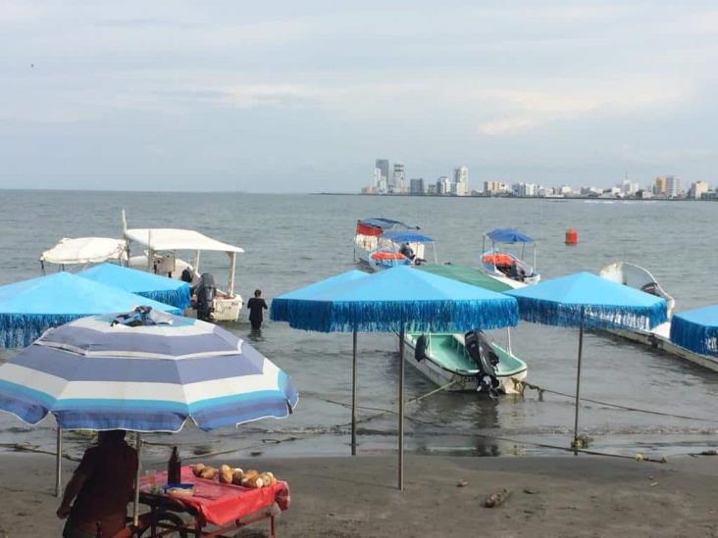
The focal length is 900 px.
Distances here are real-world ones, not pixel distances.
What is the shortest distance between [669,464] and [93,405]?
850 cm

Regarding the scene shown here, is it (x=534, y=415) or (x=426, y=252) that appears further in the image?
(x=426, y=252)

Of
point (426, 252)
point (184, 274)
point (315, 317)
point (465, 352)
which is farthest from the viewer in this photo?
point (426, 252)

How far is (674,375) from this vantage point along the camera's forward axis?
830 inches

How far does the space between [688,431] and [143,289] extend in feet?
31.4

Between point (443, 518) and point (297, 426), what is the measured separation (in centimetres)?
653

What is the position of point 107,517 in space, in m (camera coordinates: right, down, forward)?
(-1.71, 1.70, 6.12)

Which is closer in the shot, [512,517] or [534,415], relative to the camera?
[512,517]

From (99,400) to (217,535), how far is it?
2.11 meters

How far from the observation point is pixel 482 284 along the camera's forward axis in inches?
698

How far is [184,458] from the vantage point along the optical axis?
12.0m

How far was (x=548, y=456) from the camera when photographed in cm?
1256

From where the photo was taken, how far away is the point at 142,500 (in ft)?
21.6

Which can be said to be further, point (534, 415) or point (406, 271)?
point (534, 415)

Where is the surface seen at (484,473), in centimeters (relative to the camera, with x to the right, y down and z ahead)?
(145, 238, 1044)

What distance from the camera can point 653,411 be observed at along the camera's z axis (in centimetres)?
1711

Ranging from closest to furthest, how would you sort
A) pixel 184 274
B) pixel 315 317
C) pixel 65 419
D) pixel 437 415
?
pixel 65 419 < pixel 315 317 < pixel 437 415 < pixel 184 274

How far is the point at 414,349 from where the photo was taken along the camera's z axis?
20.0 meters

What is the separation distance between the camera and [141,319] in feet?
19.6

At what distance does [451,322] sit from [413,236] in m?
35.5

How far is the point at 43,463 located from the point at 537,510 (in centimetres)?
596

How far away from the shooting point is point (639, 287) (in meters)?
31.4

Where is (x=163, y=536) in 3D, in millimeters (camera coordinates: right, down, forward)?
(-1556, 2129, 7141)
